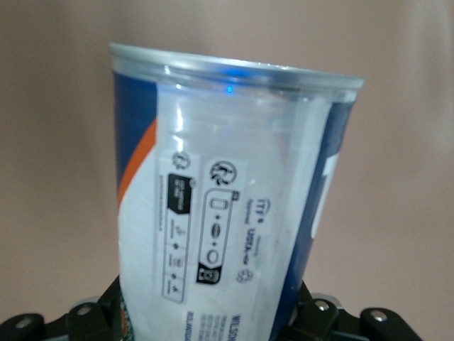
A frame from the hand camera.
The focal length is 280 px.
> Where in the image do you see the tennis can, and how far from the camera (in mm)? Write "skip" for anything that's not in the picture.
[227, 192], 77 mm
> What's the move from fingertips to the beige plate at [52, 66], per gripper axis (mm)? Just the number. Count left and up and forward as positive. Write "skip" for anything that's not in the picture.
skip
